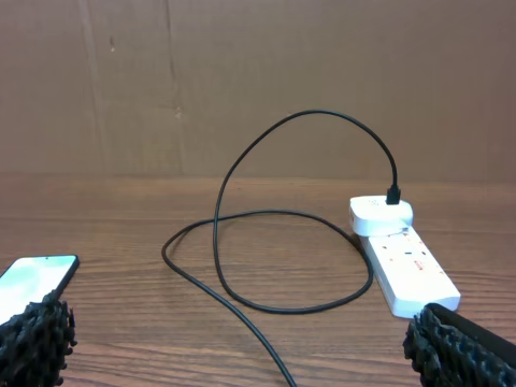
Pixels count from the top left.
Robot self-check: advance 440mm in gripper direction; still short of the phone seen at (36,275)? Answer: No
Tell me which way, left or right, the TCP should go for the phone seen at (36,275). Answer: Left
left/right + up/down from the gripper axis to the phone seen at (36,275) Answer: Left: 237mm, down: 171mm
